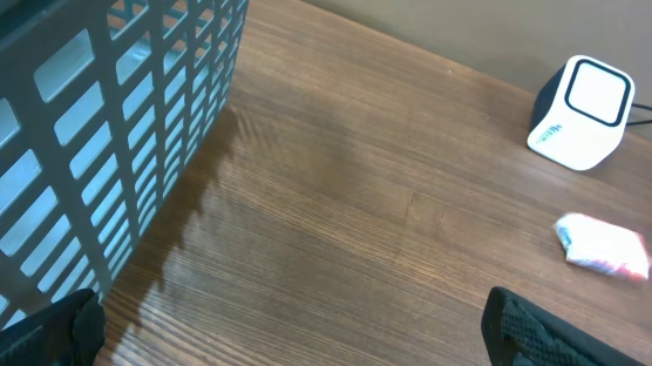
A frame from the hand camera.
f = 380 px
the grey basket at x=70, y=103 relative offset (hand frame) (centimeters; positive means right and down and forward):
-7.5, -3.7, 5.5
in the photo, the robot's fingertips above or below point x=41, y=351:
above
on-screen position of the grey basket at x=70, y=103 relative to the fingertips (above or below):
above
